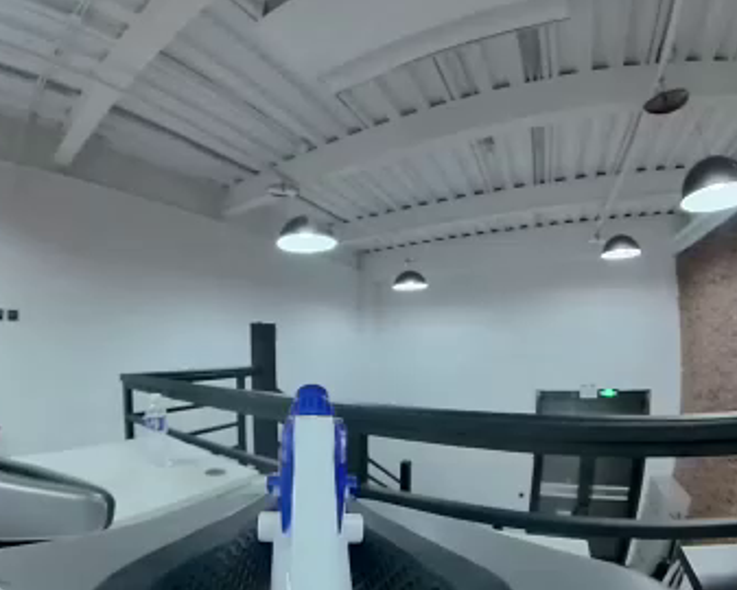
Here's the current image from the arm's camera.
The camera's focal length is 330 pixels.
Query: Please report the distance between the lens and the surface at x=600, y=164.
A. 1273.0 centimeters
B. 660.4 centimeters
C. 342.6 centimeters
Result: C
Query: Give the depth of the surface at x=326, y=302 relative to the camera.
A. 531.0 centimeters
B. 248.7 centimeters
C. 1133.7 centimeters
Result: A
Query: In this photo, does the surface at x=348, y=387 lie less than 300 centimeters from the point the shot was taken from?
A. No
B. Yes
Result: A
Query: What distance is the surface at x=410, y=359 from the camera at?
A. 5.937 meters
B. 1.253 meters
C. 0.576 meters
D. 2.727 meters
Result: A
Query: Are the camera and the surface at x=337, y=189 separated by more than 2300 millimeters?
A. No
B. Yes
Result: B
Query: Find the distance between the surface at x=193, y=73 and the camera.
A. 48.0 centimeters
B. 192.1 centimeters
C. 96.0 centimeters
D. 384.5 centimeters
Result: B
